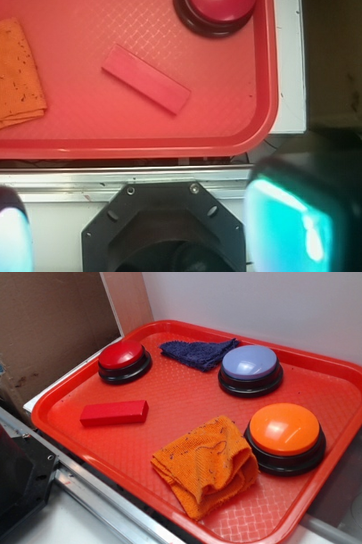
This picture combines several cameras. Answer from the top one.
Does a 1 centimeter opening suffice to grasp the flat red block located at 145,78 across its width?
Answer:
no
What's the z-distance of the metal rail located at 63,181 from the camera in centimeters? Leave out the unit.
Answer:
27.4
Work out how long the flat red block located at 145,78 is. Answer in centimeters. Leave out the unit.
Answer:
9.0
